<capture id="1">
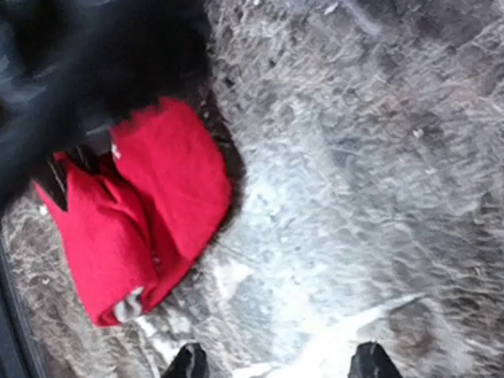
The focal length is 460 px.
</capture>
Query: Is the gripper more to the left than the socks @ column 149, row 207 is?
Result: No
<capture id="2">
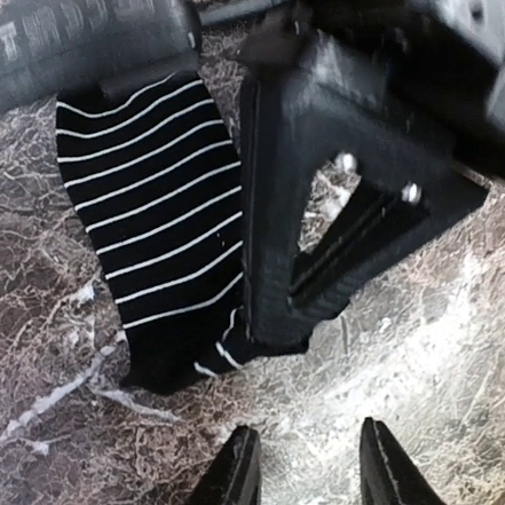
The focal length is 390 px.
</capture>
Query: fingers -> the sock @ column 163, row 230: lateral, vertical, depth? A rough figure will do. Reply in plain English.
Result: 0.06 m left, 0.02 m up and 0.08 m forward in the gripper frame.
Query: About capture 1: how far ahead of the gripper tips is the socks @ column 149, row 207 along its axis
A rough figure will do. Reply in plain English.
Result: 0.08 m.
